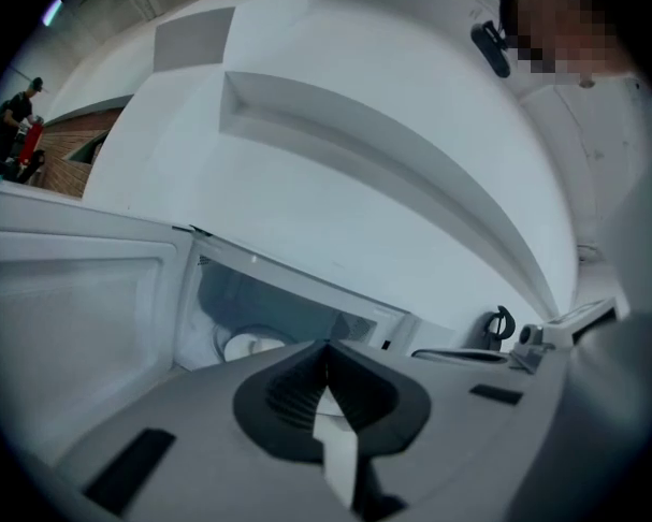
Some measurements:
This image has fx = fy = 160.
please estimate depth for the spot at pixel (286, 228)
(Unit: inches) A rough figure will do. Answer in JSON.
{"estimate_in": 19}

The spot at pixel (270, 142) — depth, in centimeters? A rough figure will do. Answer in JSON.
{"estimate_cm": 47}

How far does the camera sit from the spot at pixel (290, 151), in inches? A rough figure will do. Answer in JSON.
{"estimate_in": 19}

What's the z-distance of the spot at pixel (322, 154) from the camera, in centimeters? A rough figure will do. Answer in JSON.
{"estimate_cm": 49}

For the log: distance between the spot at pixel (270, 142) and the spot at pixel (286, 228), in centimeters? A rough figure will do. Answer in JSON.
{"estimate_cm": 31}

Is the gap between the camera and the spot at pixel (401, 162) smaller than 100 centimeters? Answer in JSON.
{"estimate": true}

